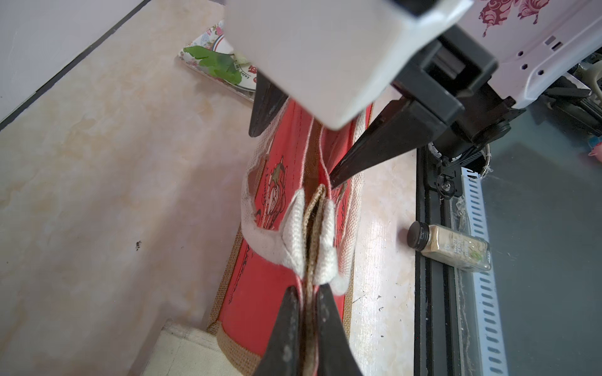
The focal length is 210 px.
Q: How far away does the spot at pixel x=134, y=206 sit from the point where this was shot?
A: Approximately 0.318 meters
Q: Can you measure the spot at pixel x=82, y=260 to the spot at pixel x=134, y=206?
A: Approximately 0.082 meters
Q: how about the spot at pixel x=82, y=260, is it farther than 0.5 meters from the camera
(Y/N)
A: N
Q: Estimate the camera's range to the spot at pixel x=100, y=164.
A: Approximately 0.338 meters
Q: Compare the depth of the spot at pixel x=139, y=287 and the spot at pixel x=526, y=119; which is closer to the camera?
A: The spot at pixel x=139, y=287
